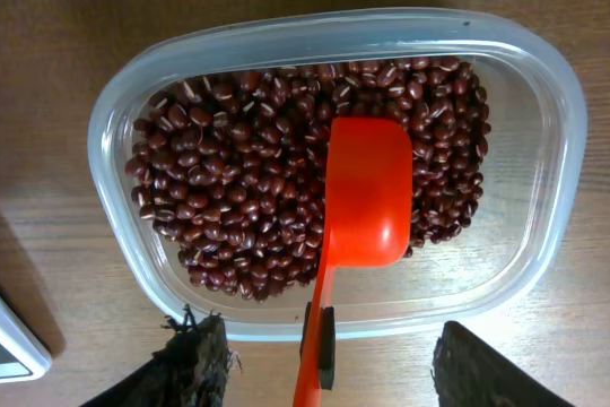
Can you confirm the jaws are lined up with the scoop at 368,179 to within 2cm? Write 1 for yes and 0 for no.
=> 0
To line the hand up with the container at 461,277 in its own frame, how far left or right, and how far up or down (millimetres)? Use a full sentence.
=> The alignment correction needed for the container at 461,277 in the end effector's frame is 79mm right and 70mm down.
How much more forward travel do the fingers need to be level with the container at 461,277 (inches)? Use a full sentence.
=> Only counting the approach direction, the container at 461,277 is forward of the fingertip plane by 4.8in.
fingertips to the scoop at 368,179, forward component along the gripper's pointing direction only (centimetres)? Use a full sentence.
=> Ignoring sideways offset, the scoop at 368,179 is ahead of the fingertips along the tool axis by 3.8cm.
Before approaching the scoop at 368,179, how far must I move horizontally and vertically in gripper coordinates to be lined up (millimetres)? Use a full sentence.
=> In the gripper frame, pointing the fingers straight at the scoop at 368,179 calls for a shift of 10mm right and 29mm up.
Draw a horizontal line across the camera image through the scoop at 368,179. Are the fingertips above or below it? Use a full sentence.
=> In the camera image, the fingertips are below the scoop at 368,179.
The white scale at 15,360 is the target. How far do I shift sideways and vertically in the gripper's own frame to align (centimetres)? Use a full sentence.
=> To center the white scale at 15,360 on the tool axis, the gripper moves 21.3cm left and 12.4cm down.
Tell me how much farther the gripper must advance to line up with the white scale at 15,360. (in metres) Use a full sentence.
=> Depth-wise, along the approach, the white scale at 15,360 lies in front of the fingers by 0.102m.
